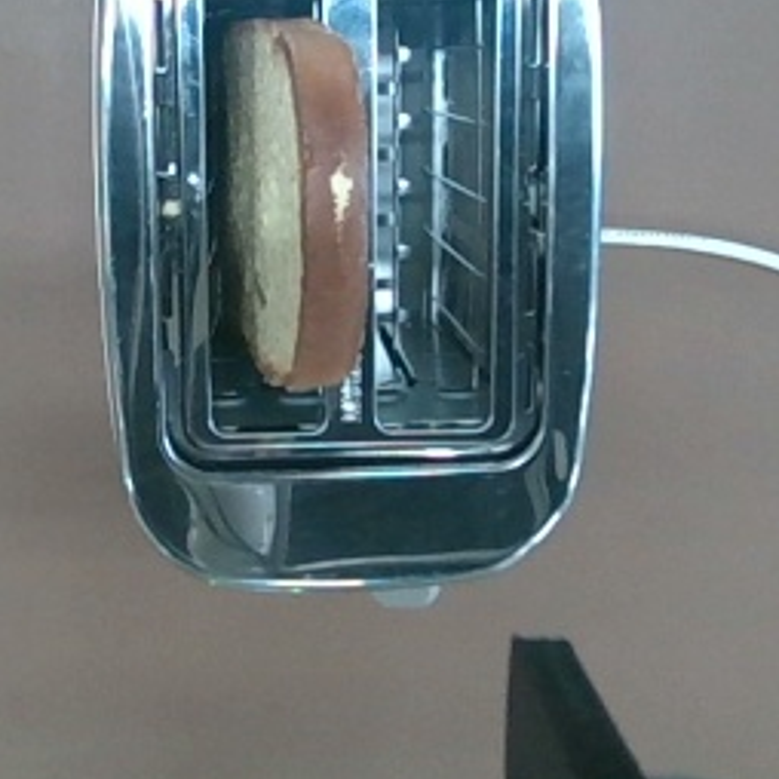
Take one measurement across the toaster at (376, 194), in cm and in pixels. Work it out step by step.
True size ≈ 15.5 cm
Edge pixels: (99, 194), (599, 194)
Size in the image = 599 − 99 = 500 px
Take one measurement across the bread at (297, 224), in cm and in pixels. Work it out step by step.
True size ≈ 10.2 cm
Edge pixels: (294, 19), (300, 387)
Size in the image = √((300 − 294)² + (387 − 19)²) = 368 px
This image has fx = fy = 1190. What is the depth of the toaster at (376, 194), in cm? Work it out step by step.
Distance = focal length × true size ÷ size in the image = 1190 × 15.5 ÷ 500 = 36.9 cm
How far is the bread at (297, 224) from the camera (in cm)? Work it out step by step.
Distance = focal length × true size ÷ size in the image = 1190 × 10.2 ÷ 368 = 33.0 cm
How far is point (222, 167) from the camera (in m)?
0.387
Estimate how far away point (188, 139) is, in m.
0.361
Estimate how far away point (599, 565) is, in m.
0.574
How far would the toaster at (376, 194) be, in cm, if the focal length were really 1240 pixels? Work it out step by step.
Distance = focal length × true size ÷ size in the image = 1240 × 15.5 ÷ 500 = 38.4 cm
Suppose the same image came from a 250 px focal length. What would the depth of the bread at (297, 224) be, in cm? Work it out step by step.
Distance = focal length × true size ÷ size in the image = 250 × 10.2 ÷ 368 = 6.9 cm
